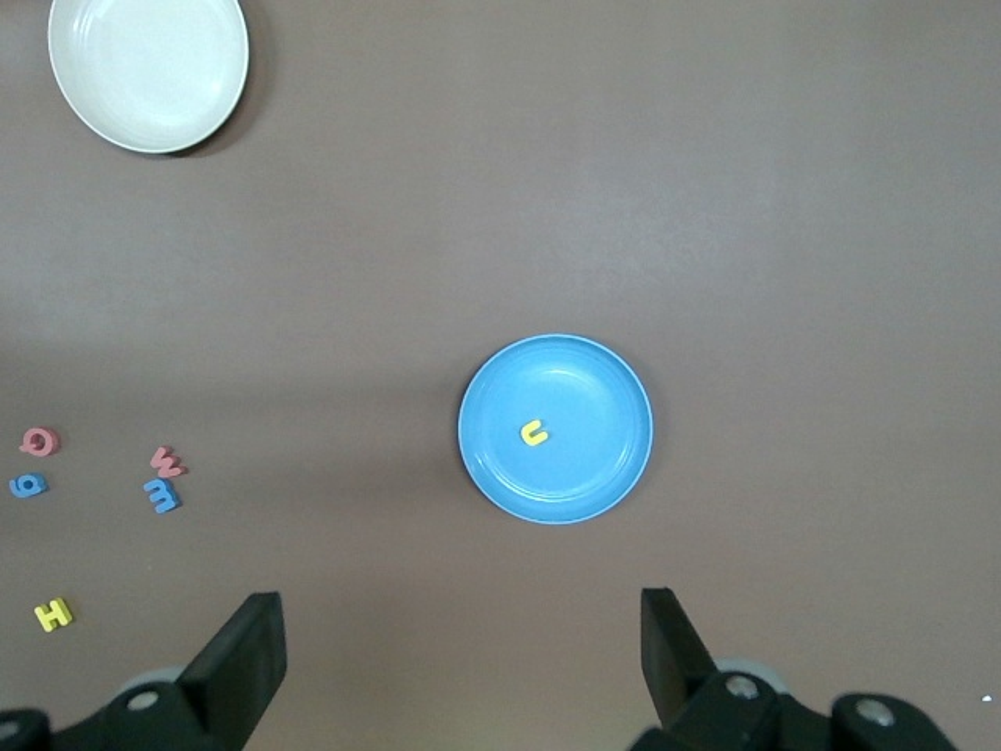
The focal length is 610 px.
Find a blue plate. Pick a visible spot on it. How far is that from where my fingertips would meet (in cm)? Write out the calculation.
Where the fingertips would meet: pixel (464, 598), depth: about 16.4 cm
Blue plate: pixel (554, 415), depth: about 63.3 cm
Forward = object depth - fingertip depth = 63.3 - 16.4 = 46.9 cm
Right of the fingertips: about 6.3 cm
Down from the fingertips: about -2.1 cm
Straight-line distance = sqrt(forward^2 + right^2 + down^2) = sqrt(46.9^2 + 6.3^2 + (-2.1)^2) = 47.4 cm
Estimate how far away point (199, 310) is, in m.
0.641
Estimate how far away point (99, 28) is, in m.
0.597
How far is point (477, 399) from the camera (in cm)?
62.7
